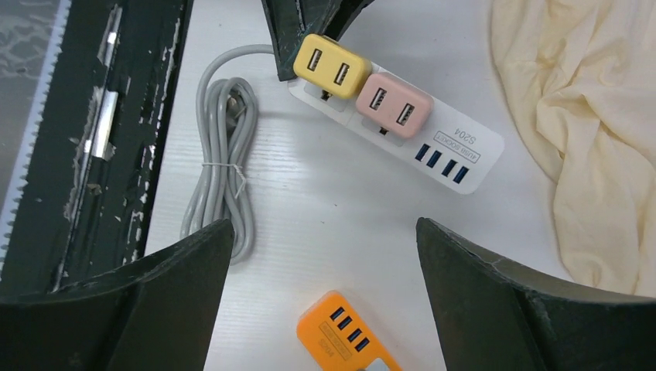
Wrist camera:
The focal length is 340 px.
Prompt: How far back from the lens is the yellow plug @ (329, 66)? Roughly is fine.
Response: Somewhere near 8 in.

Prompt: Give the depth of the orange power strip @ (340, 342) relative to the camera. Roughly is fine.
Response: Looks like 11 in.

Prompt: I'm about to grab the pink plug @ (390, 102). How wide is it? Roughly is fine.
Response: I'd estimate 1 in.

